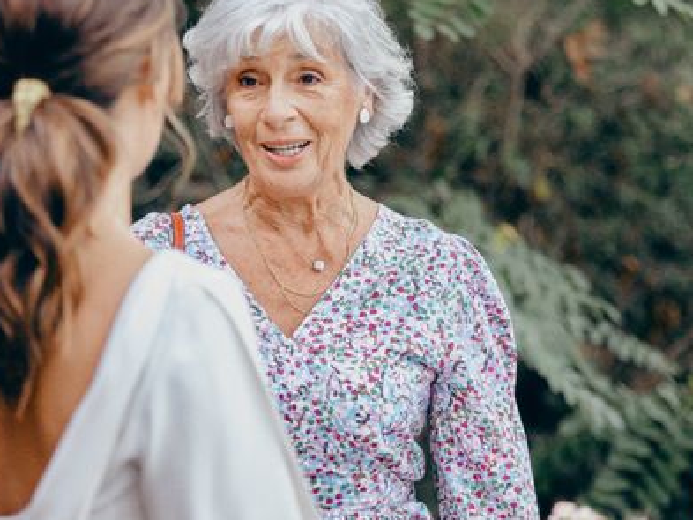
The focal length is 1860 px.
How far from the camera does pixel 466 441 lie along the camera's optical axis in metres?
3.28

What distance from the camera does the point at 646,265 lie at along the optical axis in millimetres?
7194

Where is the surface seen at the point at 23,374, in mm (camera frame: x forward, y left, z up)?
(2071, 357, -127)

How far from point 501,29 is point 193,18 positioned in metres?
1.53

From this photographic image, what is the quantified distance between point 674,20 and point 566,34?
41 cm

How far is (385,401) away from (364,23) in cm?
68

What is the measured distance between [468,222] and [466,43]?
1.40 meters

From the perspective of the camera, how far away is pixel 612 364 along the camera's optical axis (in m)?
6.94

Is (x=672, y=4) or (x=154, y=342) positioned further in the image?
(x=672, y=4)

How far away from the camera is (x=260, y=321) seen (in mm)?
3234

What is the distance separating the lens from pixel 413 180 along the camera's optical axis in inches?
263

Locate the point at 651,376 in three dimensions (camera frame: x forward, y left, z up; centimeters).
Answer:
(691, -114, -43)

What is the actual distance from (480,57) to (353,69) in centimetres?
383

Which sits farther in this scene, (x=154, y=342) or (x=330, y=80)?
(x=330, y=80)

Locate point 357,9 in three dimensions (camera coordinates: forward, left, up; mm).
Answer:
(3322, -19, 447)

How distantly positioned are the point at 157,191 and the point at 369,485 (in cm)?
277

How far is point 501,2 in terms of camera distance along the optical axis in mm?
6995

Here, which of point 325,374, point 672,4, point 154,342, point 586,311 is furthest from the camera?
point 586,311

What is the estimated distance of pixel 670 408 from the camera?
20.3 feet

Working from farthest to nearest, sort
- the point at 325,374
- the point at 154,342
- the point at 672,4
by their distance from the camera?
the point at 672,4, the point at 325,374, the point at 154,342

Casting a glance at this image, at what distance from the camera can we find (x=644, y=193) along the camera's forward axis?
7209 millimetres

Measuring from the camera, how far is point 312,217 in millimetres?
3376
